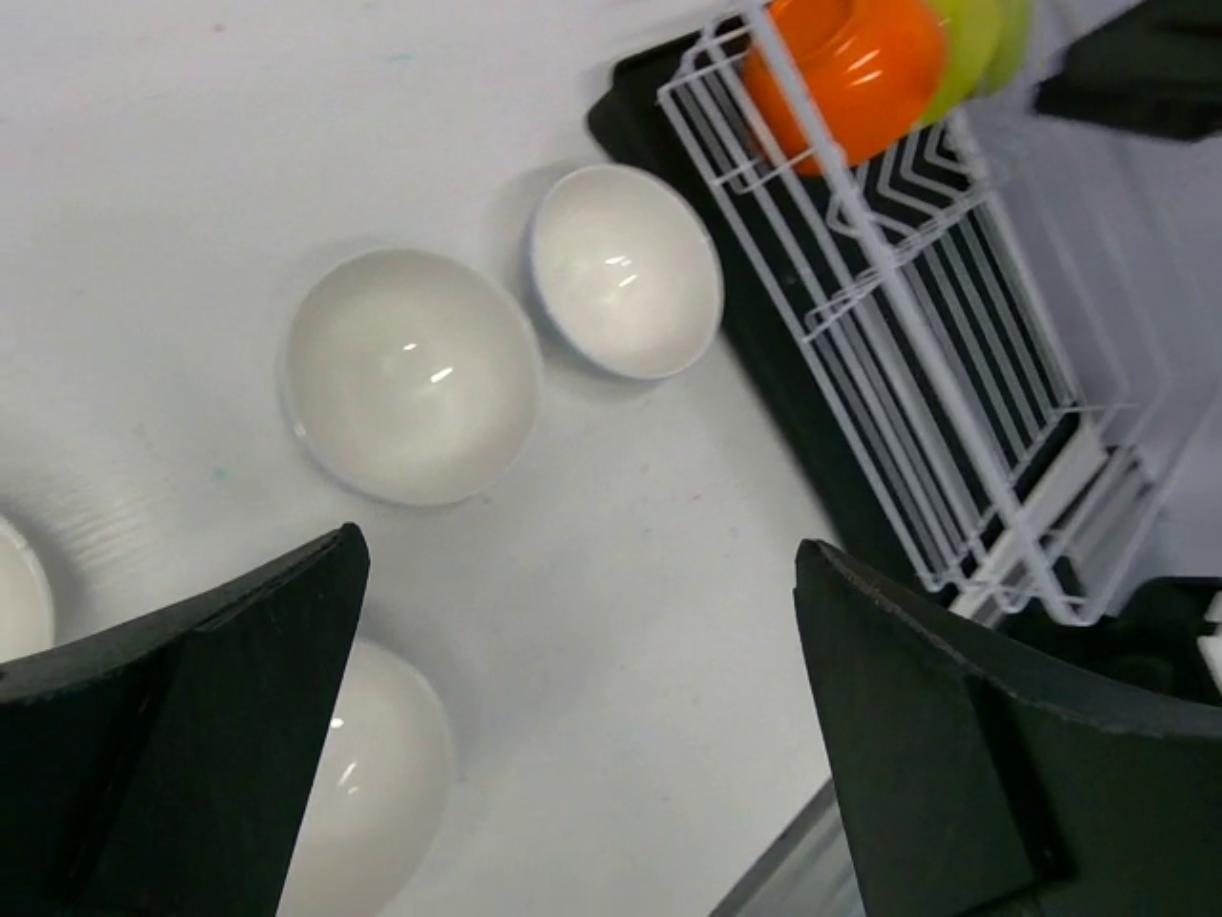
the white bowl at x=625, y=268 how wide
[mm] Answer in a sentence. The physical width of the white bowl at x=625, y=268 comes out to 117 mm.
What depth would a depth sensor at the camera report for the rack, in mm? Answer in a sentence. Seen from the camera, the rack lies at a depth of 397 mm.
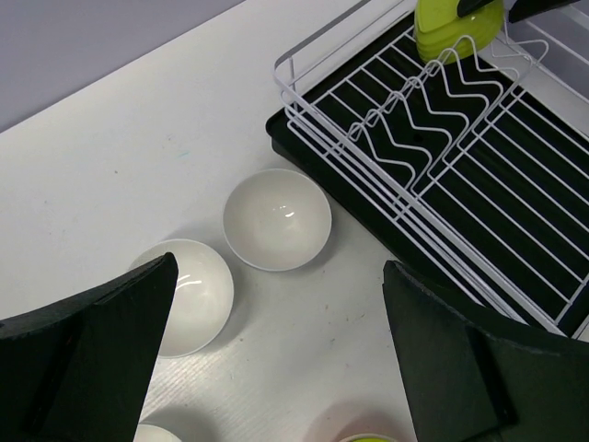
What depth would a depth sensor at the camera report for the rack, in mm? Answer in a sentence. Seen from the camera, the rack lies at a depth of 410 mm.
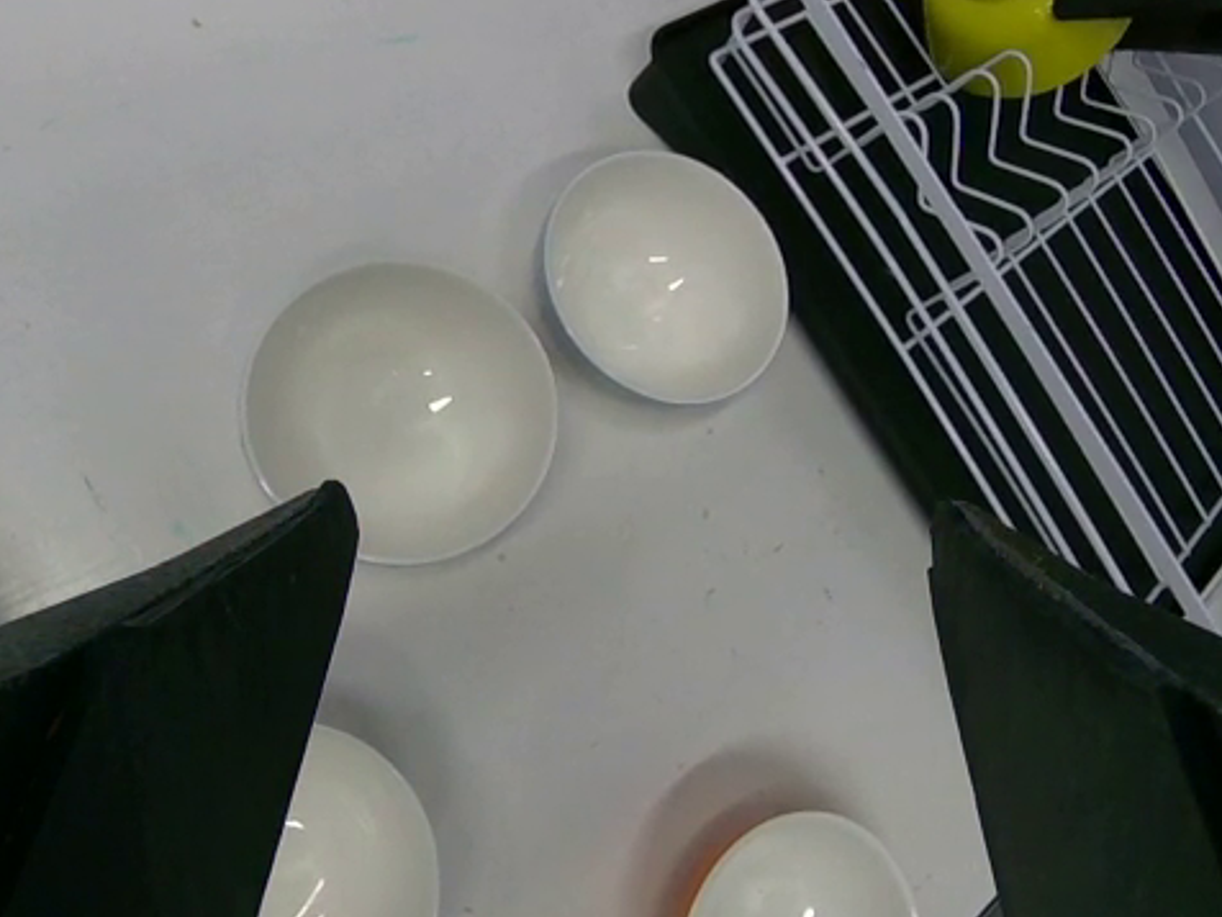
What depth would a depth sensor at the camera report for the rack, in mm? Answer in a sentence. Seen from the camera, the rack lies at a depth of 600 mm.
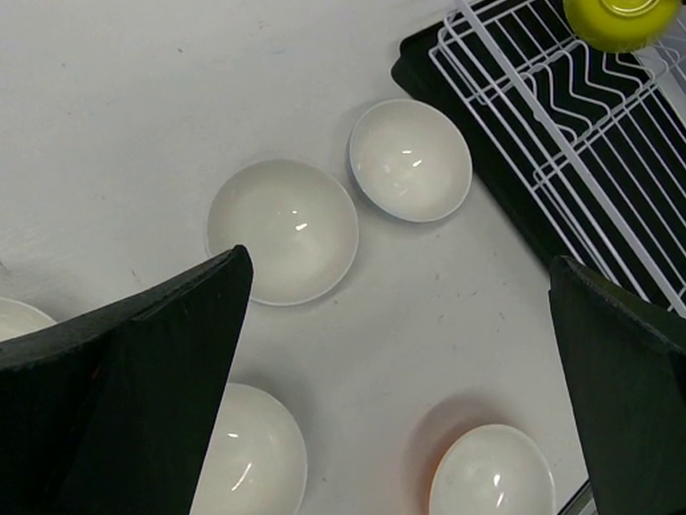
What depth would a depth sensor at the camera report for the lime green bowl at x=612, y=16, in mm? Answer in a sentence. Seen from the camera, the lime green bowl at x=612, y=16 lies at a depth of 465 mm.
